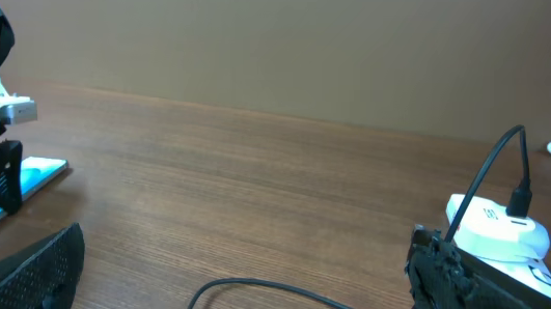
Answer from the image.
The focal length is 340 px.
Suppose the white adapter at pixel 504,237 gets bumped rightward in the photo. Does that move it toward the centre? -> No
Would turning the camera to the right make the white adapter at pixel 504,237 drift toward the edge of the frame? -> No
